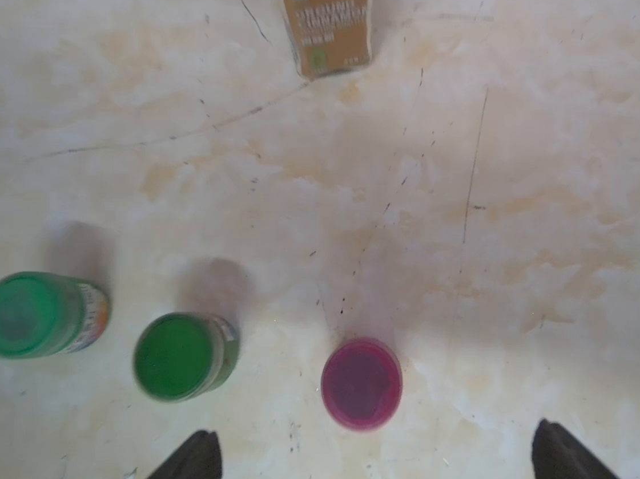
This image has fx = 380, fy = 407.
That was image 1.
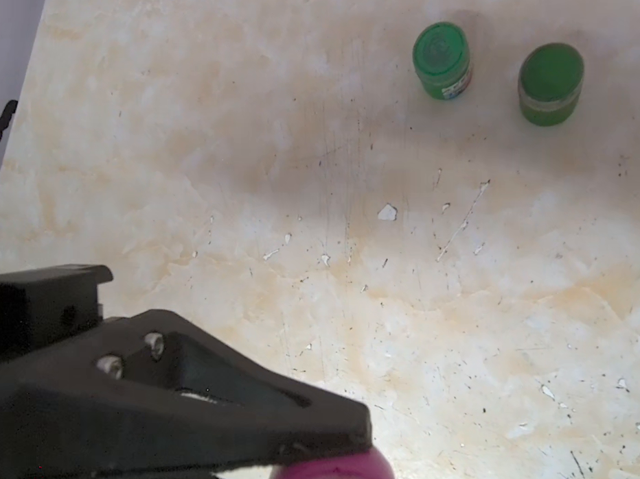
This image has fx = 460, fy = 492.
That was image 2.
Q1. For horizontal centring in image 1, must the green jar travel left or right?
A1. right

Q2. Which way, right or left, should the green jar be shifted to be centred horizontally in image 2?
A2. left

